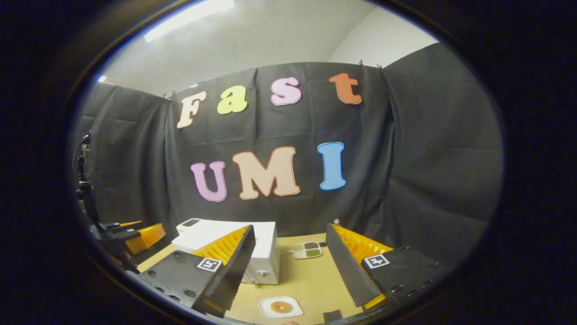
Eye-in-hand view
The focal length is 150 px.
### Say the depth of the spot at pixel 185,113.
810 mm

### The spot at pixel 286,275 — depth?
477 mm

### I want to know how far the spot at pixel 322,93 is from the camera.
796 mm

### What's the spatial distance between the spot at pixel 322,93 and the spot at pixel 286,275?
1156 mm

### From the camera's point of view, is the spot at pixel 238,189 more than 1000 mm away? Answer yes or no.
No

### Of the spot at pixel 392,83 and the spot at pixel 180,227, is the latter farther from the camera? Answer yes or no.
No

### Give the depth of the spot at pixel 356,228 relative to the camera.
832 mm

